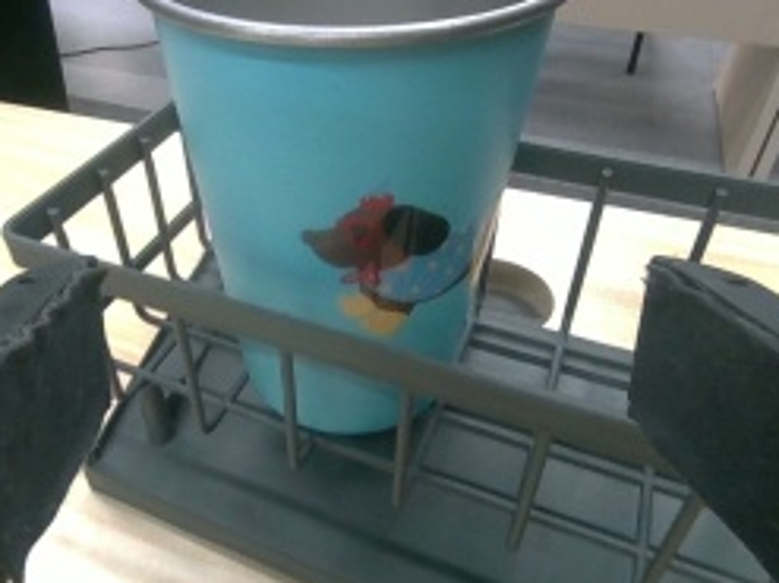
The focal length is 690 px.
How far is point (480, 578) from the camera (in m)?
0.18
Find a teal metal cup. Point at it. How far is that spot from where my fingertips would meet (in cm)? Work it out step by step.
Where the fingertips would meet: pixel (358, 285), depth ≈ 11.2 cm
Teal metal cup: pixel (383, 190), depth ≈ 12.6 cm
Forward = object depth − fingertip depth = 12.6 − 11.2 = 1.4 cm
Right of the fingertips ≈ 0.6 cm
Down from the fingertips ≈ -1.7 cm
Total distance = √(forward² + right² + down²) = √(1.4² + 0.6² + (-1.7)²) = 2.3 cm
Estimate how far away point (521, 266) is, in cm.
30.9
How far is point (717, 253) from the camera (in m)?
0.31
